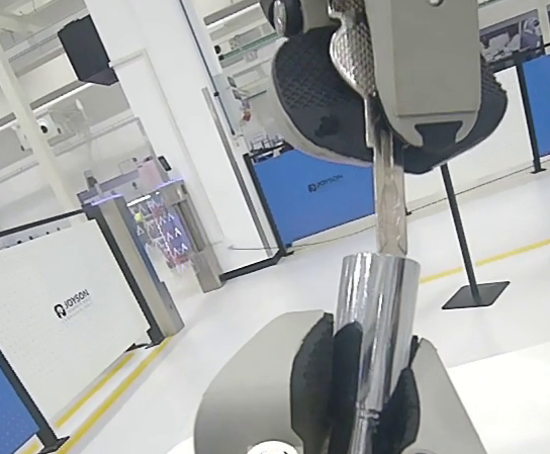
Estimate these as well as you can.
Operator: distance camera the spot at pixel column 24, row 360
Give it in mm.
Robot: 2716 millimetres
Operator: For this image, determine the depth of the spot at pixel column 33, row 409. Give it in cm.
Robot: 260.3 centimetres
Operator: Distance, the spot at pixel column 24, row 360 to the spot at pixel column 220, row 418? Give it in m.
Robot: 3.055 metres
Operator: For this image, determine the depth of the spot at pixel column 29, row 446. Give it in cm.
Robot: 265.2 centimetres
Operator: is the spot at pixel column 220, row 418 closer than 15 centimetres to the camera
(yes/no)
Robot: Yes
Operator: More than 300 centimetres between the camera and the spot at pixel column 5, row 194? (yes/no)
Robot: Yes
